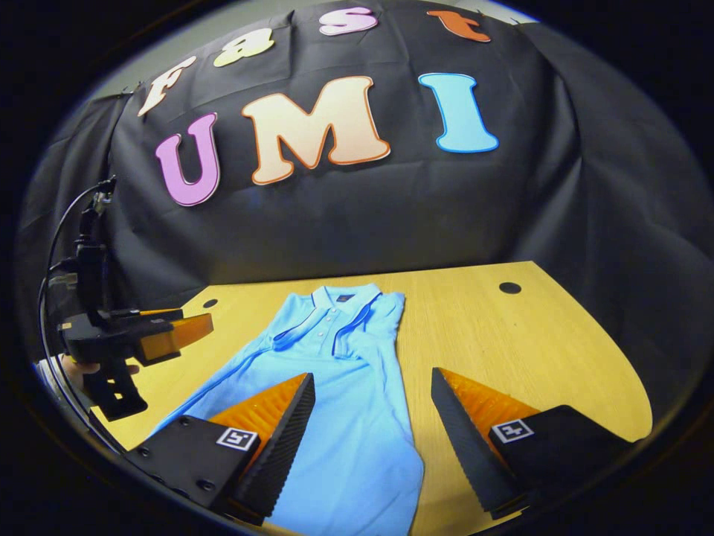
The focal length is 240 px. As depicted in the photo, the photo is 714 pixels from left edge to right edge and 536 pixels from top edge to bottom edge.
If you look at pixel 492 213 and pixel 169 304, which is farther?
pixel 169 304

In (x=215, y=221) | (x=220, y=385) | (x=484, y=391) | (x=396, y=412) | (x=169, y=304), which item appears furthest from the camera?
(x=169, y=304)

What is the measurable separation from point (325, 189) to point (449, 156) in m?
0.325

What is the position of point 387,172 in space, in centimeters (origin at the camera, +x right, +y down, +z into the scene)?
(7.0, -26.4, 53.3)

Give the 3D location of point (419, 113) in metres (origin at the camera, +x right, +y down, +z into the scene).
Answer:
(0.150, -0.444, 0.465)

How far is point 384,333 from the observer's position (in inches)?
15.85

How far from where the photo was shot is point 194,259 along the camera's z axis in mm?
662

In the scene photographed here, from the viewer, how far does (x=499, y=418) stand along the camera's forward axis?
2.75 inches

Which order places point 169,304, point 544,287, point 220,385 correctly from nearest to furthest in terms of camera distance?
point 220,385 → point 544,287 → point 169,304

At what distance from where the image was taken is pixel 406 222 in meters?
0.586

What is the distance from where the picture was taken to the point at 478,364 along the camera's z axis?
0.304 m

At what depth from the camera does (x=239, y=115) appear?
455 millimetres

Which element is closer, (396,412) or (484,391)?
(484,391)

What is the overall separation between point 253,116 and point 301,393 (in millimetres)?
686

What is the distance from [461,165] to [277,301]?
0.623m

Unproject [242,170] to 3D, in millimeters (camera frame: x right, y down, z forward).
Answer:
(-310, -298, 537)

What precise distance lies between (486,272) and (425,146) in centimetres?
40.1

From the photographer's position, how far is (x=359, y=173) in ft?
1.772

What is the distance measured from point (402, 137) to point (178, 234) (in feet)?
2.428

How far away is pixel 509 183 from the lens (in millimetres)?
502

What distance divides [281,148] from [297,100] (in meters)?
0.165

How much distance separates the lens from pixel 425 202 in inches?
21.88

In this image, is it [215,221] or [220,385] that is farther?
[215,221]
